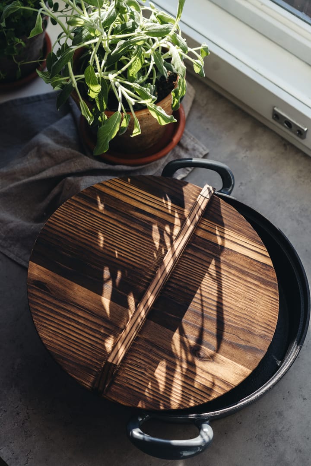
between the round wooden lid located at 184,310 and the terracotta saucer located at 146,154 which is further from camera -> the terracotta saucer
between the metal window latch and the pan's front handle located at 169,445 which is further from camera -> the metal window latch
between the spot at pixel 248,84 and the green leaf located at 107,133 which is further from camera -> the spot at pixel 248,84
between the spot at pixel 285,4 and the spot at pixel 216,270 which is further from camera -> the spot at pixel 285,4
